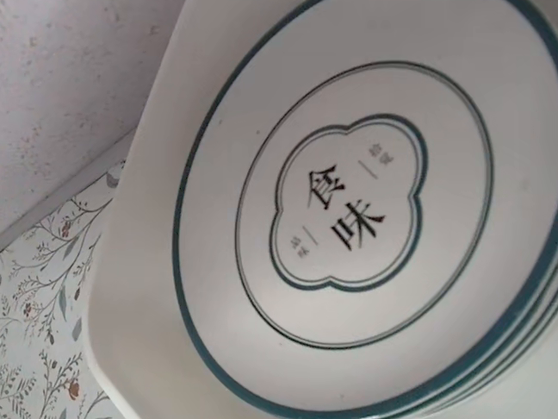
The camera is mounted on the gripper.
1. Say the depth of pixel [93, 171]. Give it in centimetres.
54.3
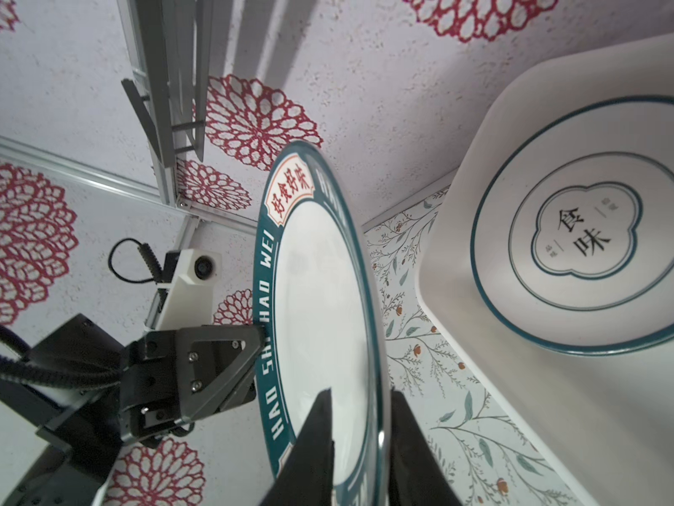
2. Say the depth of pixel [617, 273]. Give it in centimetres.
17.7
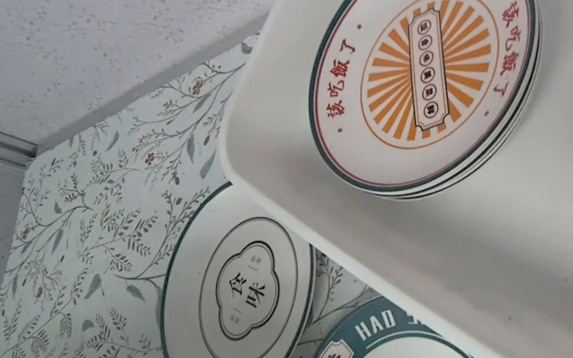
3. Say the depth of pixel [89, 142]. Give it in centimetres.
74.3
